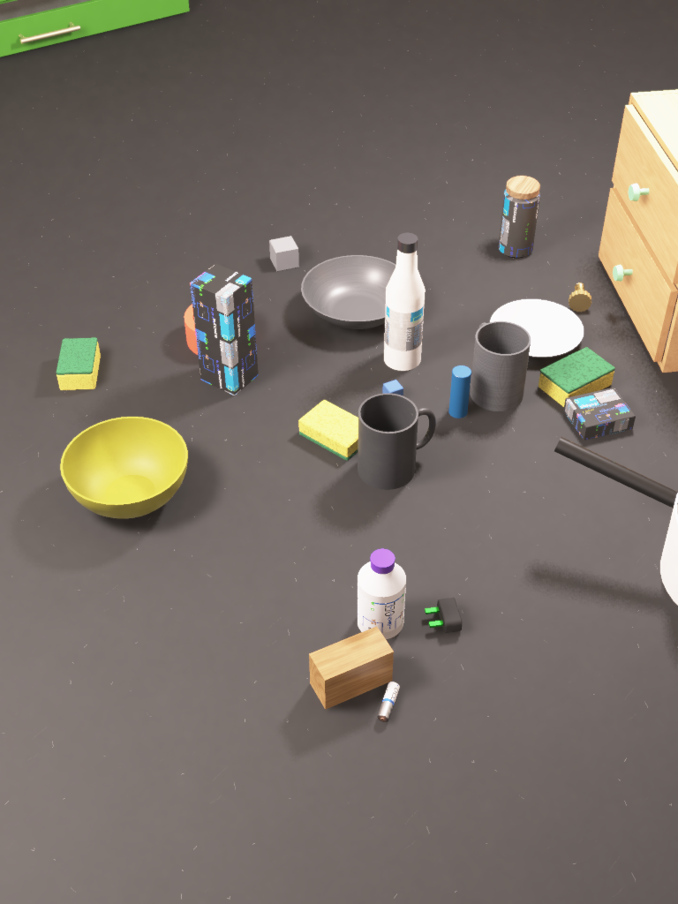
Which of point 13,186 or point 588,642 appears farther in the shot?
point 13,186

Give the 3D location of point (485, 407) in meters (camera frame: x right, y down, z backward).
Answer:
(0.226, -0.069, -1.805)

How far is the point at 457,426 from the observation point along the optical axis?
1.778 meters

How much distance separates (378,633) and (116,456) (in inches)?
20.28

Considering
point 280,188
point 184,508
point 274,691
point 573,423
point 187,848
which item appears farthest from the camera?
point 280,188

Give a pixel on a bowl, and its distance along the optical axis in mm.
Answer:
[124, 466], 1706 mm

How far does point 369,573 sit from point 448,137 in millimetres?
1281

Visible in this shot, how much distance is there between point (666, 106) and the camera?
1.854 meters

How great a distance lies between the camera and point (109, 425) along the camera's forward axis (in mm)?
1690

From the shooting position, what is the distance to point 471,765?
1.358 metres

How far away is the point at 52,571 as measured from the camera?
157.3cm

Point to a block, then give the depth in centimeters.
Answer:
(350,667), 138.5 centimeters

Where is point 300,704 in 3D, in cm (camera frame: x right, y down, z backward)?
(-4.7, 30.7, -142.0)

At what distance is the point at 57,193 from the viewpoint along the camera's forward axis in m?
2.262

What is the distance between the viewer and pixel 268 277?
2.060 metres

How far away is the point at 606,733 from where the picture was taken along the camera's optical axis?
138.9 cm

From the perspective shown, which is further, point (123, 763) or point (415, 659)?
point (415, 659)

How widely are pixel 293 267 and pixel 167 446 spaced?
529 millimetres

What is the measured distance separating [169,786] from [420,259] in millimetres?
1105
